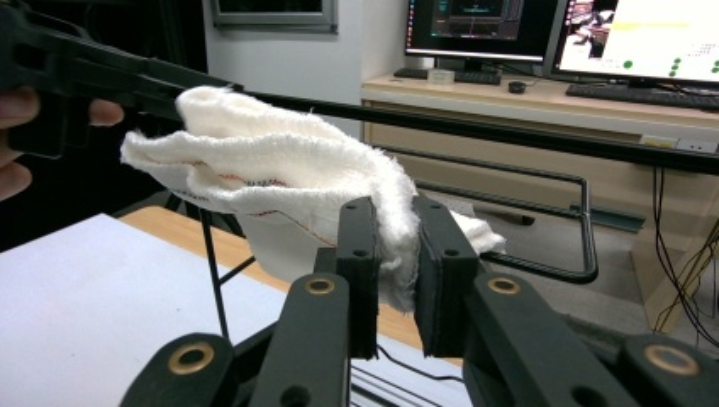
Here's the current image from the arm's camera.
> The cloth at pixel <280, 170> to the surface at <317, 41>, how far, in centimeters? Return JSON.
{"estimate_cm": 145.8}
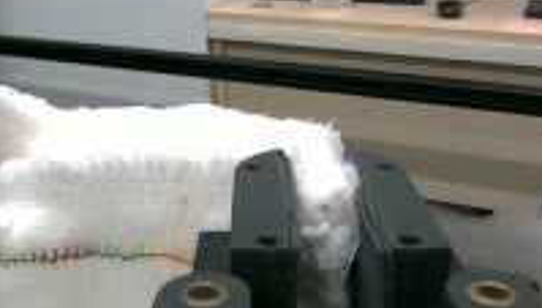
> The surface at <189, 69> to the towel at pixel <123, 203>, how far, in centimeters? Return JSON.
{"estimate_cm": 104.0}
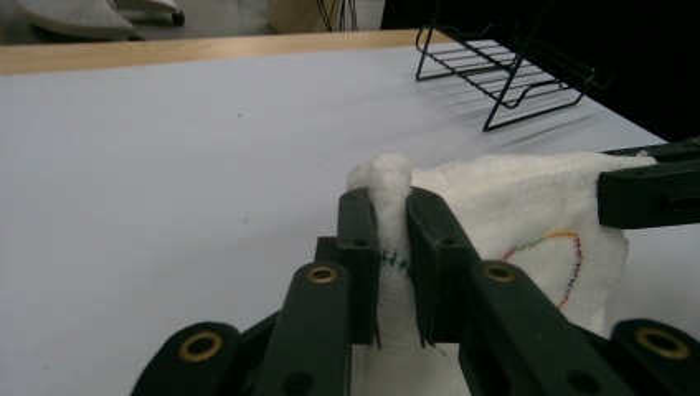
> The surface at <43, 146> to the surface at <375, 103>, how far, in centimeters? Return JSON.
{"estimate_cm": 26.5}
